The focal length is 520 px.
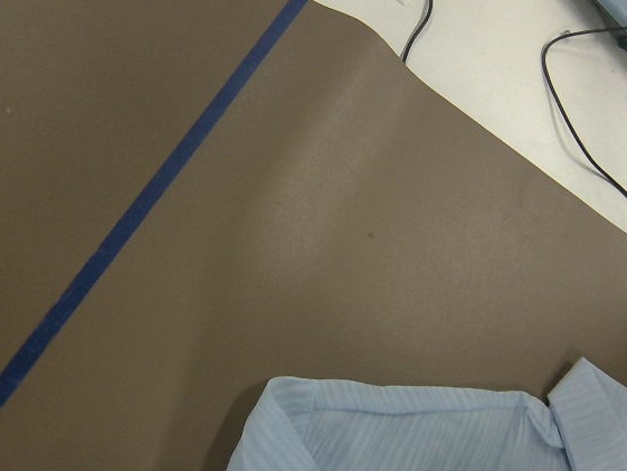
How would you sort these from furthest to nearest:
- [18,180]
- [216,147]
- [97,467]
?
[216,147], [18,180], [97,467]

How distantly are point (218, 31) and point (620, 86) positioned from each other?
46.4 cm

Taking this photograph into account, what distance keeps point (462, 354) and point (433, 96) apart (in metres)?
0.173

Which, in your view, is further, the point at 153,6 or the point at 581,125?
the point at 581,125

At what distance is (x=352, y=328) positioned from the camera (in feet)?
0.988

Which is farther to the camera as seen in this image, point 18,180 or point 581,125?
point 581,125

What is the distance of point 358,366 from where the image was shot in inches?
11.68

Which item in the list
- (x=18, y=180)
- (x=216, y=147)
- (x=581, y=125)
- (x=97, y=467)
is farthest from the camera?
(x=581, y=125)

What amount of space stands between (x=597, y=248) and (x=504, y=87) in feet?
0.706

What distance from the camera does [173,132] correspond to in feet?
0.974

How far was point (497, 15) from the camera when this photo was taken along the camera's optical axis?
0.540m

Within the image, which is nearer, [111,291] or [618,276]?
[111,291]

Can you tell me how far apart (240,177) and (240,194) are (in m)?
0.010

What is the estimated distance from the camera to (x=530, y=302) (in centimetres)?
34.2

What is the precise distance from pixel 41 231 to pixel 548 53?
1.681 feet

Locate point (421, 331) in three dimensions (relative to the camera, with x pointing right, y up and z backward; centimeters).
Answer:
(6.5, -5.8, -31.4)

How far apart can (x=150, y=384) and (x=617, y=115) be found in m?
0.541

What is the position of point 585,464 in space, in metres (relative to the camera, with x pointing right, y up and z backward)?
(0.169, -0.142, -0.321)

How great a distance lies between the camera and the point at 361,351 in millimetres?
299

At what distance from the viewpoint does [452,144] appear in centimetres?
35.4

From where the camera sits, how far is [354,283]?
30.8cm

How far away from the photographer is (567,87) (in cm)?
54.4

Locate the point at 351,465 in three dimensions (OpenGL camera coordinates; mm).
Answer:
(21, -125, -280)
